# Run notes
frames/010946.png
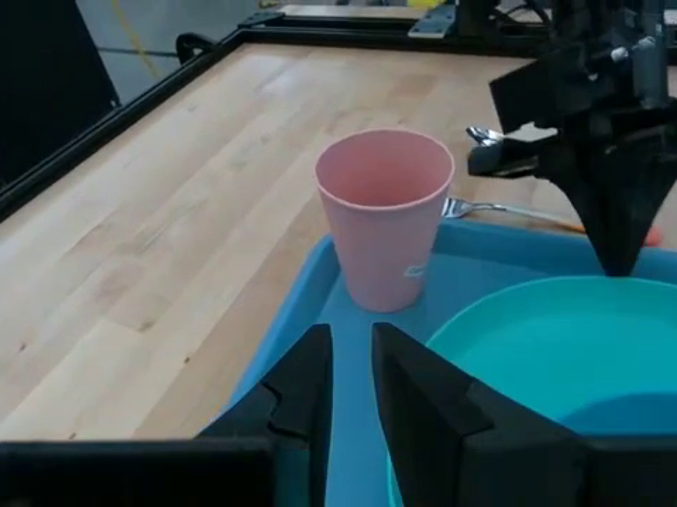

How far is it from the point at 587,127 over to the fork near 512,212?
The distance of the point at 587,127 from the fork near 512,212 is about 128 millimeters.
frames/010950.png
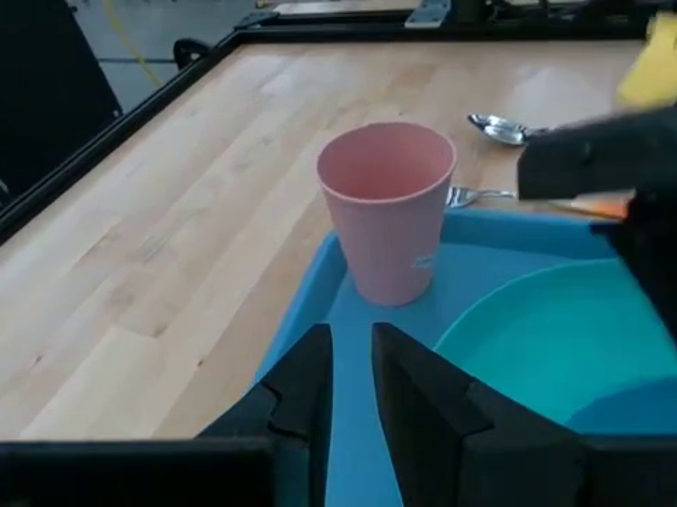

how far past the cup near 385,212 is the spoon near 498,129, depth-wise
The spoon near 498,129 sits deeper in the scene than the cup near 385,212, by 189 millimeters.
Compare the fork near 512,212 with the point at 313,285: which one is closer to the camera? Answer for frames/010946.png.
Checking the fork near 512,212 against the point at 313,285, the one with less depth is the point at 313,285.
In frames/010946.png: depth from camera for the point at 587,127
The point at 587,127 has a depth from the camera of 268 millimeters.
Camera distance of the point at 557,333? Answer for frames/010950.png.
The point at 557,333 lies at roughly 274 millimeters from the camera.
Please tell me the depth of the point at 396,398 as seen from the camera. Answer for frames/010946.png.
The distance from the camera to the point at 396,398 is 85 millimeters.
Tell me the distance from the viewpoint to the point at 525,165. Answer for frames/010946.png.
The point at 525,165 has a depth from the camera of 324 millimeters.
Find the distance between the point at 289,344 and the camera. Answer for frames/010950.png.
The range from the camera to the point at 289,344 is 298 millimeters.
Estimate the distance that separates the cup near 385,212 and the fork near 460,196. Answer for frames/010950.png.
The distance from the cup near 385,212 to the fork near 460,196 is 168 millimeters.
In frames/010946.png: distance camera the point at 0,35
From the lens, the point at 0,35 is about 1804 millimeters away.
